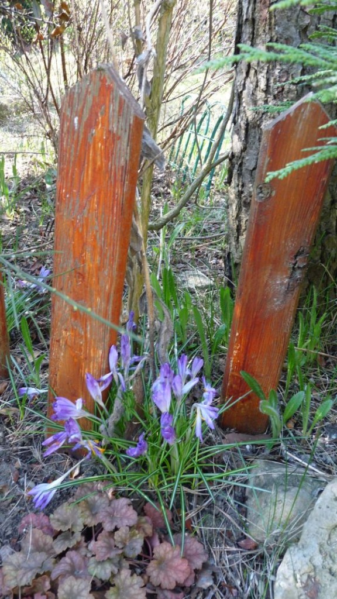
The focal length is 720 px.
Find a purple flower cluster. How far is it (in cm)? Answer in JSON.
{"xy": [78, 413], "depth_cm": 74.0}
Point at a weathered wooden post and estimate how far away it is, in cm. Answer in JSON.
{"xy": [90, 223], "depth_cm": 71.4}
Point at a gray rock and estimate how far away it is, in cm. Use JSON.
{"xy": [279, 501], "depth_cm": 76.2}
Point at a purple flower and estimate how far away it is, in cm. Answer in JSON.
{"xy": [206, 412], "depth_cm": 72.6}
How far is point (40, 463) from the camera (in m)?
0.82
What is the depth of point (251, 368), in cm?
80.9
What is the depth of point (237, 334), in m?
0.80
